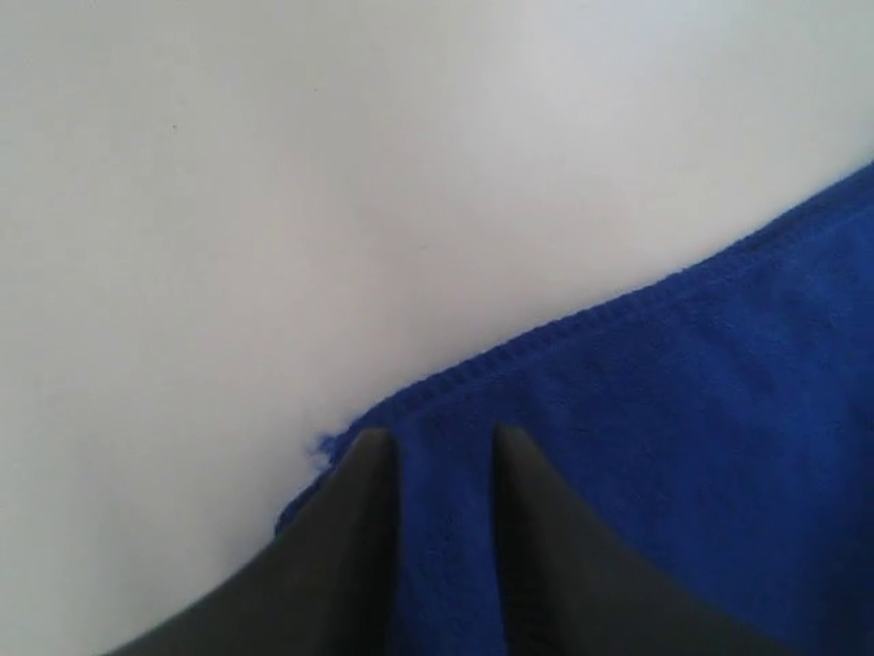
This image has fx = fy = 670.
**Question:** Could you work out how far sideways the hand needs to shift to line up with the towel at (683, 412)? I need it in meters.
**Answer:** Right by 0.063 meters.

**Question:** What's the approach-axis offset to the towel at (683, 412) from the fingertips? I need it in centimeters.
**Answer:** About 5.4 centimeters.

